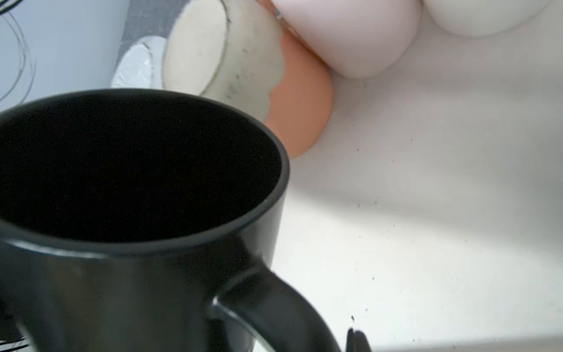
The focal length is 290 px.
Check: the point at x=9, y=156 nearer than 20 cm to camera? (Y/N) Y
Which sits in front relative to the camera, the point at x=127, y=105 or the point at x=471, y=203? The point at x=127, y=105 is nearer.
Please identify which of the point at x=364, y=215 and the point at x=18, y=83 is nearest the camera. The point at x=364, y=215.
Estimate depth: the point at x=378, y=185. It's roughly 19.2 cm from the lens.
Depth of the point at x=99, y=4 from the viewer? Its depth is about 56.7 cm.
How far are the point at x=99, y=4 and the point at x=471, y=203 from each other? I'd say 65.9 cm.
